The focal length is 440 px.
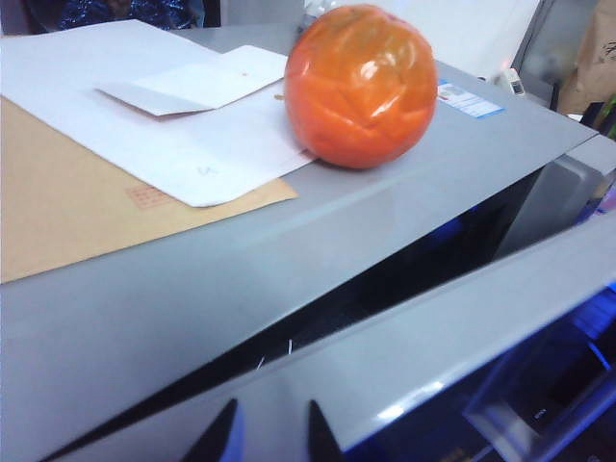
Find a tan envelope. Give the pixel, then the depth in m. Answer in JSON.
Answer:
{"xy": [78, 202], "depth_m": 0.171}

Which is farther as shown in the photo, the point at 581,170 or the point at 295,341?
the point at 581,170

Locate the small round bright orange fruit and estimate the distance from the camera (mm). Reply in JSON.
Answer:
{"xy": [358, 86], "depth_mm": 186}

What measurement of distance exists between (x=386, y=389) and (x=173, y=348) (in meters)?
0.065

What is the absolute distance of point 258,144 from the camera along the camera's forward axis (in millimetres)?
231

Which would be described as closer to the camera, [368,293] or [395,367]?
[395,367]

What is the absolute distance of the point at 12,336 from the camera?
12.5cm

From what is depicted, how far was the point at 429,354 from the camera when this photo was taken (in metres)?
0.143

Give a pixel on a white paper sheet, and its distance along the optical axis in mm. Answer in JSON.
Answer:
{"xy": [184, 126], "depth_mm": 232}

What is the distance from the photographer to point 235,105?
0.263 m

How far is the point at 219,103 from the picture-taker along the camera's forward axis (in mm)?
259

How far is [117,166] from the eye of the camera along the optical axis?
194 millimetres

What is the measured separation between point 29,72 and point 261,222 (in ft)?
0.578

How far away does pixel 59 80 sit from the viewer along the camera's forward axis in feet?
0.811

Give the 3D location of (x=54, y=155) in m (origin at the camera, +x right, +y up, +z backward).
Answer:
(-0.114, 0.033, -0.191)

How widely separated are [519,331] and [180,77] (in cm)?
23.9

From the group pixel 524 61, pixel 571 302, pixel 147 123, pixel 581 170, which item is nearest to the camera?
pixel 571 302

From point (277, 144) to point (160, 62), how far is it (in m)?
0.120

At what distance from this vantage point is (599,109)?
540 millimetres

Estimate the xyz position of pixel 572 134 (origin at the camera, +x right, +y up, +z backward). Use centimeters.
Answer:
(19.2, 7.3, -32.9)
